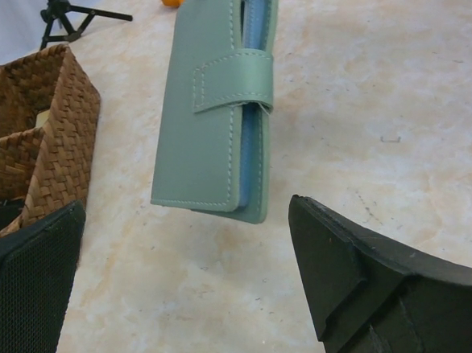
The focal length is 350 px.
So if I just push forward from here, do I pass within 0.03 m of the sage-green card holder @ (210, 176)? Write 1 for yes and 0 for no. 1
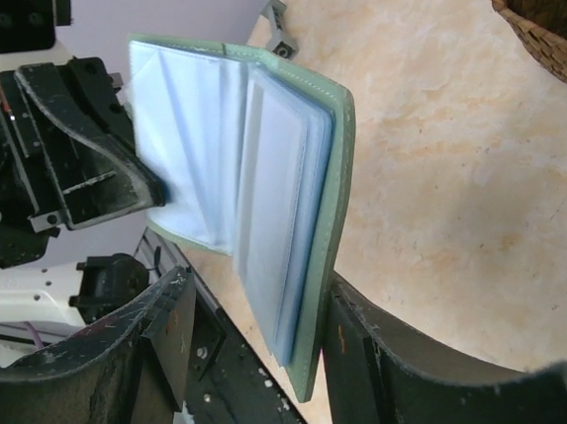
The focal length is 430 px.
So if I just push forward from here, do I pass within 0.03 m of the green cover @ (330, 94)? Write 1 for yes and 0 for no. 0
